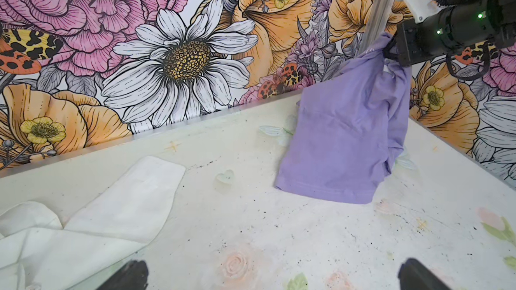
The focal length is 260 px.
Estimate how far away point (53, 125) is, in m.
0.493
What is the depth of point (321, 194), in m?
0.486
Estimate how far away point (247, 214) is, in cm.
44.3
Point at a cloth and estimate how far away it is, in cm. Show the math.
Pixel: (354, 110)
Edge pixels: (300, 101), (405, 133)
Size in pixels = √((405 − 300)² + (133 − 101)²) = 110 px
Actual size ≈ 21.2 cm
Distance from the camera = focal length × actual size / size in pixels = 260 × 21.2 / 110 = 50.1 cm
